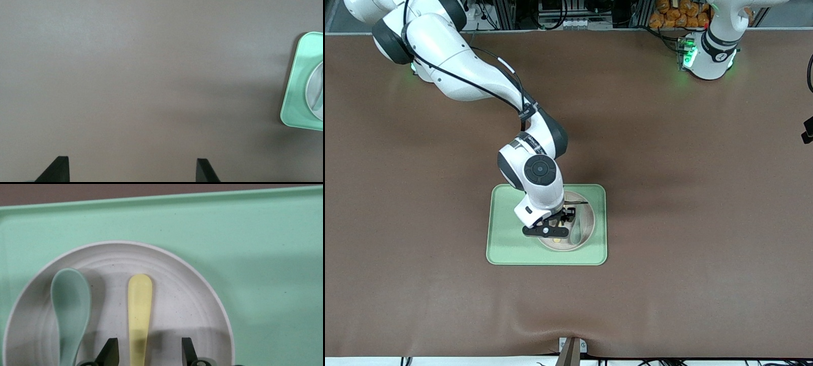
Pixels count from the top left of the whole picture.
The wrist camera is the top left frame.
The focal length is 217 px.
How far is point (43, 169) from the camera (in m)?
0.650
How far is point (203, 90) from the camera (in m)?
0.608
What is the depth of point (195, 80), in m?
0.604
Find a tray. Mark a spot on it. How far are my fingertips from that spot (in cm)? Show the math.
Where the fingertips would meet: pixel (132, 170), depth ≈ 16.4 cm
Tray: pixel (300, 80), depth ≈ 59.4 cm
Ahead = object depth − fingertip depth = 59.4 − 16.4 = 43.0 cm
Right of the fingertips ≈ 44.0 cm
Down from the fingertips ≈ -8.5 cm
Straight-line distance = √(ahead² + right² + down²) = √(43.0² + 44.0² + (-8.5)²) = 62.1 cm
